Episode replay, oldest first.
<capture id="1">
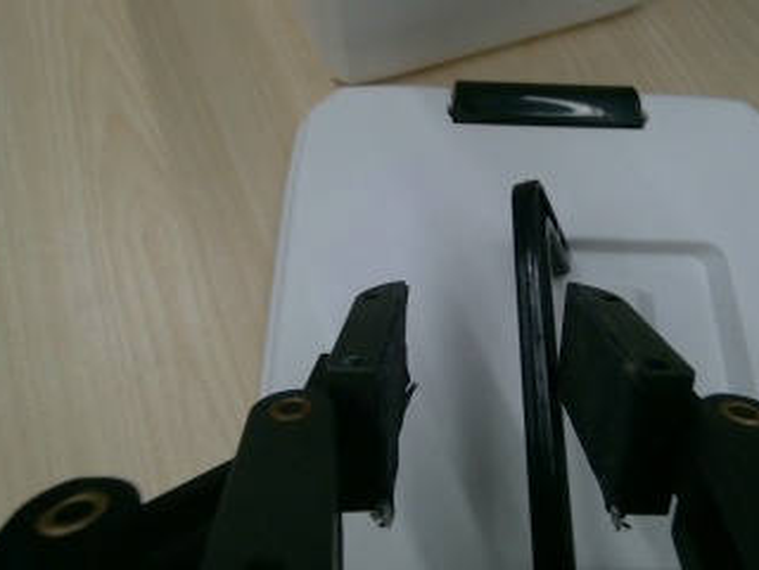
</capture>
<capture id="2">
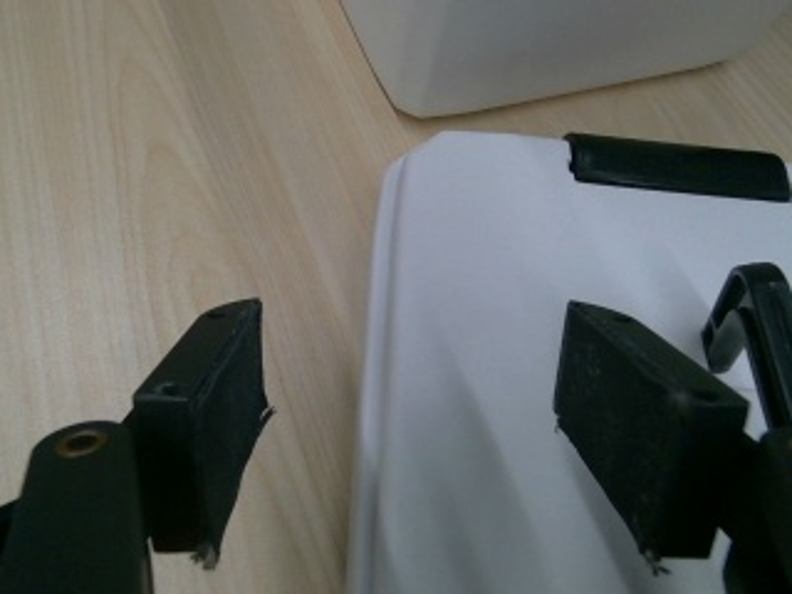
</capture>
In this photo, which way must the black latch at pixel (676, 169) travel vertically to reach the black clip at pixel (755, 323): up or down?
down

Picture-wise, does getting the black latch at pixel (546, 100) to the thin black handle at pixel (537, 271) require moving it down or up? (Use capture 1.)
down

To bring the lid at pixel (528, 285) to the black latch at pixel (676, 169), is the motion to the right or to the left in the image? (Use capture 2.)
right

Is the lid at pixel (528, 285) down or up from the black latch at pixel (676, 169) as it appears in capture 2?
down

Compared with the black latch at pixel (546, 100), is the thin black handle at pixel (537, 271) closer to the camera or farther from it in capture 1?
closer

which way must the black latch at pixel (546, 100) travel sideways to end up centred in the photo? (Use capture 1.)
left

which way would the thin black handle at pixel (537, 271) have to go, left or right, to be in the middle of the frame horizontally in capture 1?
left

